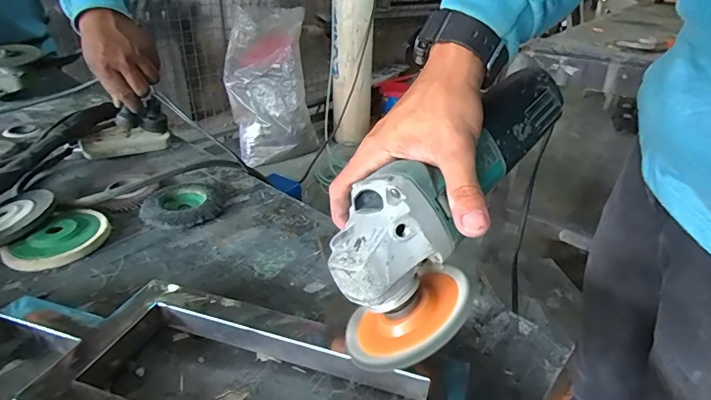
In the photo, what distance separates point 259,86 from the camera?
2.19m

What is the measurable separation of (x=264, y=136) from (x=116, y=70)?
1.66m

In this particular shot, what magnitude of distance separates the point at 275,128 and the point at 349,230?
204.0 centimetres

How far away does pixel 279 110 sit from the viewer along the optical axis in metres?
2.25

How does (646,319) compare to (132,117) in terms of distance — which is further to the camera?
(132,117)

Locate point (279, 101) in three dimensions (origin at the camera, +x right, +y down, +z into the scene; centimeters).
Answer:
(-39.8, -51.7, 223.6)

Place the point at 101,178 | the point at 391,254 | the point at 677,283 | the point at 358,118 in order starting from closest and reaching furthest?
the point at 391,254 < the point at 677,283 < the point at 101,178 < the point at 358,118

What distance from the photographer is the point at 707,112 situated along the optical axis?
274 mm

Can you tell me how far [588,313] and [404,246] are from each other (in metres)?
0.38

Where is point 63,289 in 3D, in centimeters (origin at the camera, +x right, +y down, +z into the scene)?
(-27.1, 8.3, 39.7)

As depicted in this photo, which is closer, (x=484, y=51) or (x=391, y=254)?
(x=391, y=254)

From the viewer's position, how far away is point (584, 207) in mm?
1354

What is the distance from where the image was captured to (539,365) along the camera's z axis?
0.33 m

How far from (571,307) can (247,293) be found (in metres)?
1.04

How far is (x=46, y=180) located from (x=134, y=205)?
157 mm

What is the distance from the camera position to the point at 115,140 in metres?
0.63

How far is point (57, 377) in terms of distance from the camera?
0.941 feet

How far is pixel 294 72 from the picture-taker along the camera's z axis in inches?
89.00

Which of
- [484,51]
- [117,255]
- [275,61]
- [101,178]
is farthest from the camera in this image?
[275,61]

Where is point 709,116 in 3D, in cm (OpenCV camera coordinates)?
(22.3, -5.2, 26.9)

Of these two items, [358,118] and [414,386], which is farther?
[358,118]

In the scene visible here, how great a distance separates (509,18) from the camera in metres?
0.30

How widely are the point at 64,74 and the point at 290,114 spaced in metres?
1.35
